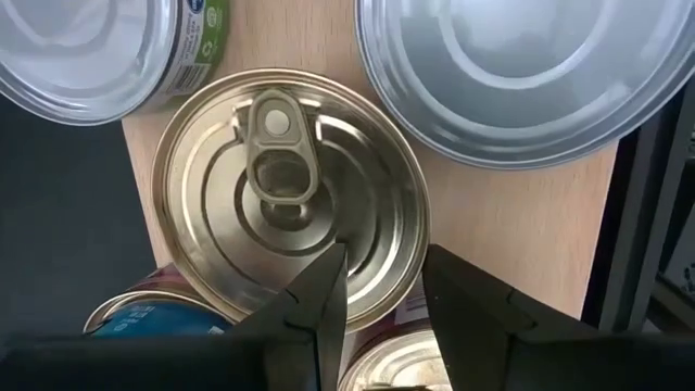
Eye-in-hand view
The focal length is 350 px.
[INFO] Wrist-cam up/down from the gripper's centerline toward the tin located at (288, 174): Up.
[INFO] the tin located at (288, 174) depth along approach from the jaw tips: 10 millimetres.
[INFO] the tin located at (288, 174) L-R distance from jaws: Left 30 millimetres.
